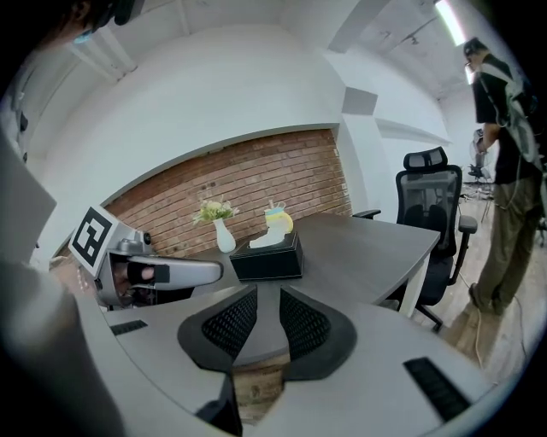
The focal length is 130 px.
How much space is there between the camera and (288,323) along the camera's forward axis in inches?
3.59

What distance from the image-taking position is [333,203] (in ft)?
3.449

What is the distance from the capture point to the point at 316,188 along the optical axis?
1004 millimetres

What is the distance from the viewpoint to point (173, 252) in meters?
0.858

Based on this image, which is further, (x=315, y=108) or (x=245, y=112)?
(x=315, y=108)

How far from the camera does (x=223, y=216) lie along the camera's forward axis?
0.715m

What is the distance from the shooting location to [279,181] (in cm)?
94.3

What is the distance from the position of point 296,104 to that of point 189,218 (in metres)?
1.158

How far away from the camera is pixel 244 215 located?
928 mm

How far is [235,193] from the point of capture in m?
0.897

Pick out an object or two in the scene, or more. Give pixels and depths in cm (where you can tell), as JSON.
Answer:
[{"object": "tissue box", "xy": [266, 259], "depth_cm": 34.8}, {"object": "office chair", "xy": [432, 212]}, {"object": "standing person", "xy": [504, 162]}]

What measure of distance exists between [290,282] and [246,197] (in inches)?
28.03

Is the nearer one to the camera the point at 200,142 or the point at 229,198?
the point at 200,142

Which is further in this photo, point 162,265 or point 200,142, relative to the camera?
point 200,142

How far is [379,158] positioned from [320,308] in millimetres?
1365

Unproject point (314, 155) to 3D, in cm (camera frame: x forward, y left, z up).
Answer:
(96.8, -36.4, 54.8)

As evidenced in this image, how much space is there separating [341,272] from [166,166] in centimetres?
110.8

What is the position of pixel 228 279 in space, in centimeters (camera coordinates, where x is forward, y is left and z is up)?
(43.6, 15.4, -21.0)
